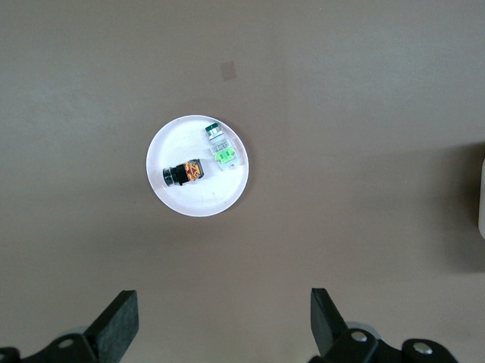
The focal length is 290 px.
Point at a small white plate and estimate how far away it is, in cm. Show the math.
Position in the image: (180, 141)
Endpoints: (146, 165), (248, 165)
Size in pixels = 248 − 146 = 102 px
Physical size ≈ 18.5 cm
Distance = focal length × physical size ÷ size in pixels = 290 × 18.5 ÷ 102 = 52.6 cm
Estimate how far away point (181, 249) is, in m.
0.579
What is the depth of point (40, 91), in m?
0.523
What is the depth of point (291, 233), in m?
0.565
